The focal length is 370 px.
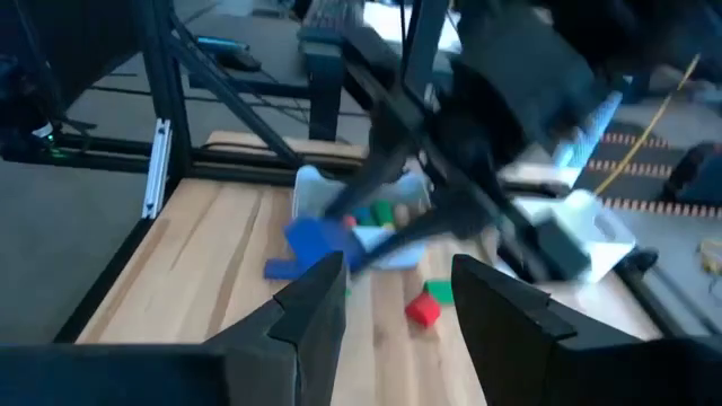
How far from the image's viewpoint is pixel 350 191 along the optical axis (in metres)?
0.204

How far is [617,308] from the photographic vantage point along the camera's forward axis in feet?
1.738

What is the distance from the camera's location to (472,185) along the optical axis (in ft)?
0.643

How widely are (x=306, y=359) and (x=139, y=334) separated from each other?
0.419 meters

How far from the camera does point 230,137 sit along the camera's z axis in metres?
0.730

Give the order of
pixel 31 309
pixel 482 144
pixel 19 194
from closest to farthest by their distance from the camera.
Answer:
pixel 482 144 < pixel 31 309 < pixel 19 194

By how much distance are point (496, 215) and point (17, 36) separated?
253.6 cm

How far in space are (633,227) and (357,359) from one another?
2.513 metres

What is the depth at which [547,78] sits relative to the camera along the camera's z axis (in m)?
0.151

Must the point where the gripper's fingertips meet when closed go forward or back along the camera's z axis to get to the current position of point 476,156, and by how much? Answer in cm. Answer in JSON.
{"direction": "forward", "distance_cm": 8.5}

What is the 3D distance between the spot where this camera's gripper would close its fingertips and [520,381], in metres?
0.047

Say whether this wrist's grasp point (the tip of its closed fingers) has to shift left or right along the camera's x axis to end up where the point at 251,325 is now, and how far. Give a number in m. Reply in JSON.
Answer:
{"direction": "left", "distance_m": 0.031}

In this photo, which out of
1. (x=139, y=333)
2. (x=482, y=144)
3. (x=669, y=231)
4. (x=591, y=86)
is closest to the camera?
(x=591, y=86)

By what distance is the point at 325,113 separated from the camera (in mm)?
949

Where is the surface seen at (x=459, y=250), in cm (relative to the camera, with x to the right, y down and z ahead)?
(15.0, 7.2, 58.3)

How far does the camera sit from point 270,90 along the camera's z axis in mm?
870

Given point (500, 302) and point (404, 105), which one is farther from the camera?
point (404, 105)

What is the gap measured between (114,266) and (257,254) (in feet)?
0.573

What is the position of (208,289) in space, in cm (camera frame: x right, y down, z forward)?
(-19.6, 10.4, 45.4)

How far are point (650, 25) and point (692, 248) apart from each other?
2723 millimetres

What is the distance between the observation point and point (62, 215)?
1613mm

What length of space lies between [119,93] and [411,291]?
9.977 feet

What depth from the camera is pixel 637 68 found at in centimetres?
17.3

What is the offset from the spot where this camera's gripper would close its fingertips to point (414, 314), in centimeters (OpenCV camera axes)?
(5.1, 11.8, 35.3)

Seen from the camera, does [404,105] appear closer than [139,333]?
Yes

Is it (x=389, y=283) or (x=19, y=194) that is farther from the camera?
(x=19, y=194)

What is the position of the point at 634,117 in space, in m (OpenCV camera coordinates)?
(2.892, -0.945, 3.897)
